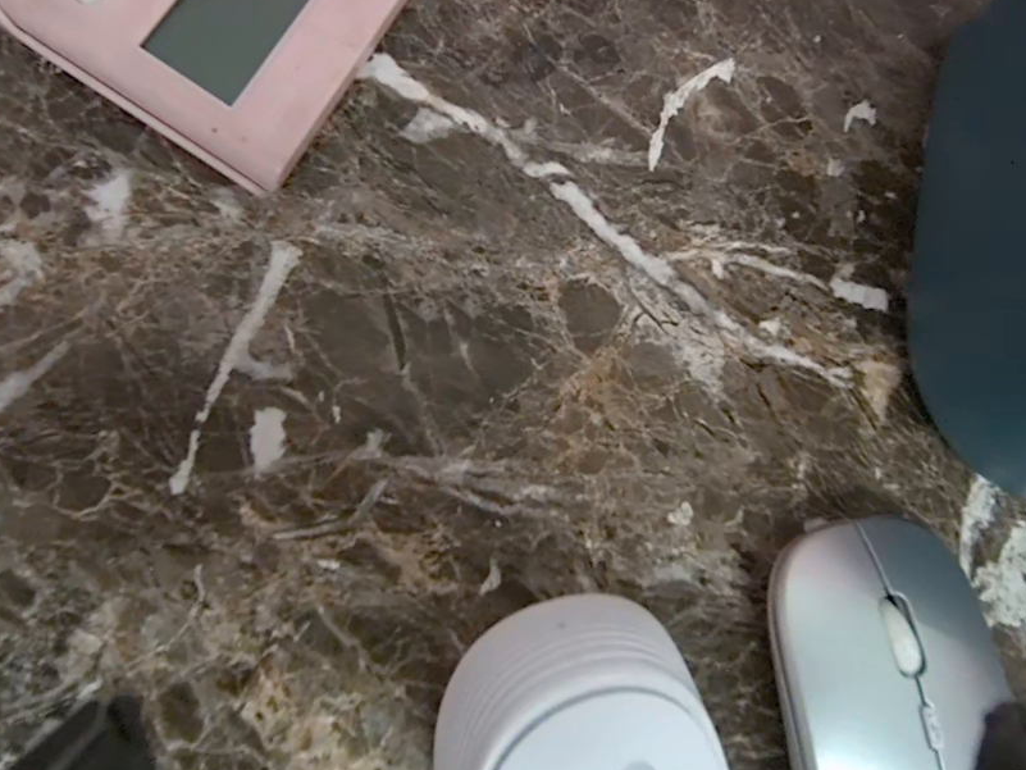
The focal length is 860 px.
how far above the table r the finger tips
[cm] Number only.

10.2

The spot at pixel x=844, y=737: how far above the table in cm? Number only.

2.1

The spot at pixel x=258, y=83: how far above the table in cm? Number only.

1.6

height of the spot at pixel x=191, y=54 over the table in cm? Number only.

1.5

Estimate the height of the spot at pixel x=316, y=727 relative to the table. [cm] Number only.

0.0

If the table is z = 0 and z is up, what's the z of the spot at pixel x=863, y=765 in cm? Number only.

2.1

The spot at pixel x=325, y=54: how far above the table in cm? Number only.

1.5

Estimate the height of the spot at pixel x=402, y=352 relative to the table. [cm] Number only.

0.0

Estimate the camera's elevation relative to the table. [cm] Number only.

20.3

